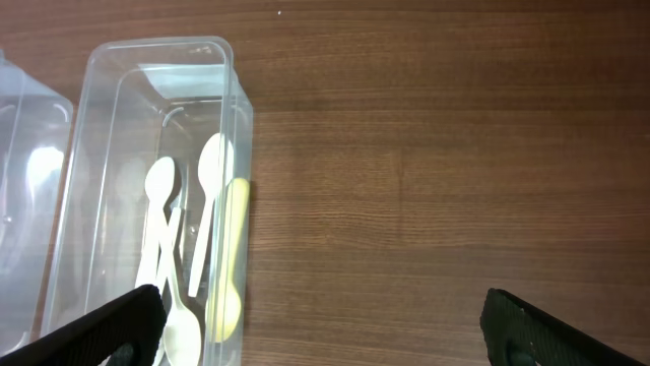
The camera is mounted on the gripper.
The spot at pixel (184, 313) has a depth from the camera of 32.1 centimeters.
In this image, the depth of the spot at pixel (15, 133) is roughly 39.3 centimeters.
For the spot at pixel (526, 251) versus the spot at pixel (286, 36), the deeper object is the spot at pixel (286, 36).
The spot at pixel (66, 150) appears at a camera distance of 38.3 centimeters.
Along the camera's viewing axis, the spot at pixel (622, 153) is 32.8 centimeters out.
